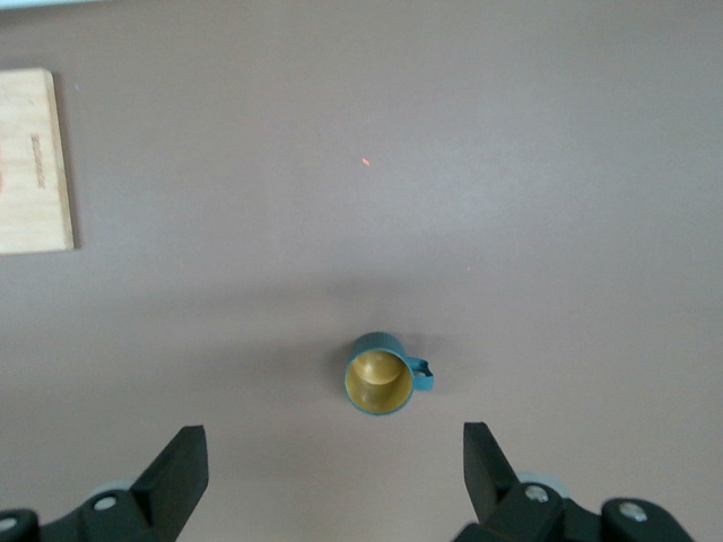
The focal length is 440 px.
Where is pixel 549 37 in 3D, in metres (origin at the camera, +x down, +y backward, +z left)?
(-0.295, -0.544, -0.233)

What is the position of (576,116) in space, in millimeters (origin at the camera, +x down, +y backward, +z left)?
(-199, -552, -270)

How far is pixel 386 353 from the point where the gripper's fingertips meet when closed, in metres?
0.434

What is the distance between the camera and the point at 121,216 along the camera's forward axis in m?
0.592

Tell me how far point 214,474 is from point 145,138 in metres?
0.479

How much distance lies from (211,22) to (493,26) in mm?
361

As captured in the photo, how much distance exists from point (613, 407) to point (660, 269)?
0.194 m

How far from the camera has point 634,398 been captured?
585 mm

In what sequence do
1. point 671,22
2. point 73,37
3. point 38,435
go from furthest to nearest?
point 38,435
point 73,37
point 671,22

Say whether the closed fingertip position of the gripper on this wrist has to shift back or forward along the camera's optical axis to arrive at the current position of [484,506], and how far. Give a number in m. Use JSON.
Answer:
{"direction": "back", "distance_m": 0.039}

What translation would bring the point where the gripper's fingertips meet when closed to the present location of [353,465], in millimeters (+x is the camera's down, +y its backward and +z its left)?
(213, -450, 5)

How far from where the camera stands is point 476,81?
55.4 centimetres

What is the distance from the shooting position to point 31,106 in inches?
22.29

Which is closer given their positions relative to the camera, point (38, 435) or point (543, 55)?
point (543, 55)

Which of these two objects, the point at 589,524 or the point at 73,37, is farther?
the point at 73,37

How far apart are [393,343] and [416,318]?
53 millimetres

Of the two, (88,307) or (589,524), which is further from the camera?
(88,307)

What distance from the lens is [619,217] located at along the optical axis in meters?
0.562

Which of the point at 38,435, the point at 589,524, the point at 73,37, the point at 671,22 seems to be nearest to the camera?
the point at 589,524

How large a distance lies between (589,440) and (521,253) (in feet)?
0.906

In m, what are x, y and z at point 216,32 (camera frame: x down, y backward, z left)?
(-0.313, -0.563, 0.192)

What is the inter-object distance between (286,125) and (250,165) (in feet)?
0.231

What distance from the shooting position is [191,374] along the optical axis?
2.004 ft

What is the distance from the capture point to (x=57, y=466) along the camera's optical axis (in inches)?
24.98

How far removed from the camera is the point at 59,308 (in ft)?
1.999

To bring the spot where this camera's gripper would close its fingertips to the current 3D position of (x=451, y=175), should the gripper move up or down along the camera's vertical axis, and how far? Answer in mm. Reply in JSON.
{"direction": "up", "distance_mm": 186}

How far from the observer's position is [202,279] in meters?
0.596
